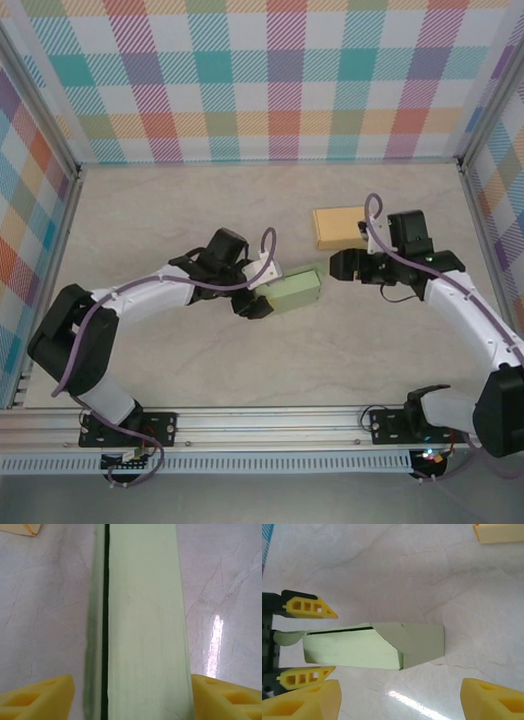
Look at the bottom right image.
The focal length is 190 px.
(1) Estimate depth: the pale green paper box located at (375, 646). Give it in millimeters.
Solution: 171 millimeters
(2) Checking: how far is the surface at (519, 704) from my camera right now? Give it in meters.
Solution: 0.07 meters
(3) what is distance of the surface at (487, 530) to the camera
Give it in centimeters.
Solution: 19 centimeters
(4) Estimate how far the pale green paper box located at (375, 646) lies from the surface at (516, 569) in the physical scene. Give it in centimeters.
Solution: 18 centimeters
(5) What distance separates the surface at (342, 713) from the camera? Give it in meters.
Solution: 0.34 meters
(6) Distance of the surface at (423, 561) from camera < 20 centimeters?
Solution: No
